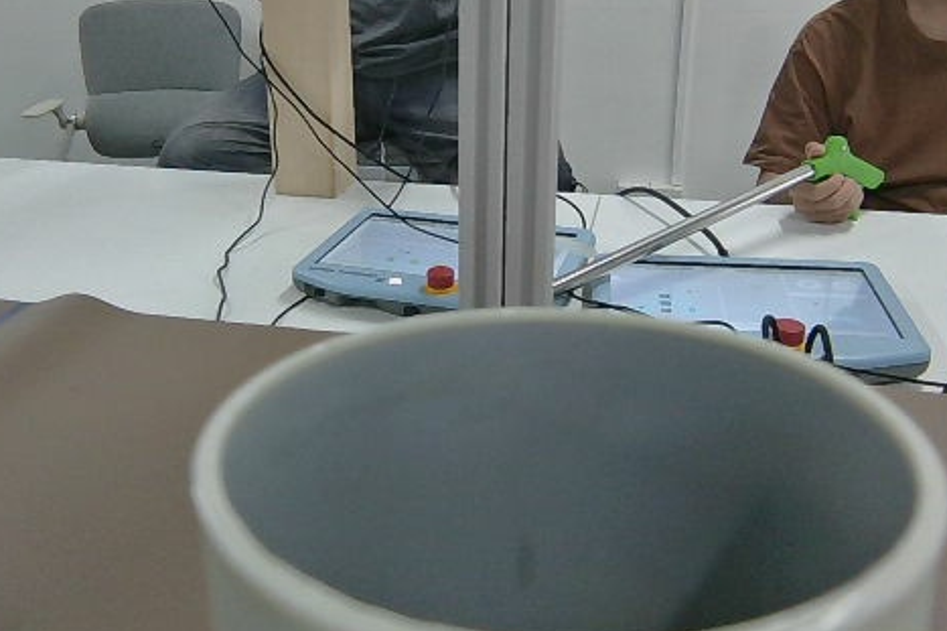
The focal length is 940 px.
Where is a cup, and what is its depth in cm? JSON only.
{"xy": [487, 506], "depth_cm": 15.0}
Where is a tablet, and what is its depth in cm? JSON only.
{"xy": [848, 297], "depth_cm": 93.4}
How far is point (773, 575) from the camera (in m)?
0.135
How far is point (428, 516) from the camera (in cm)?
14.8
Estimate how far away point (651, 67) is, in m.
2.467
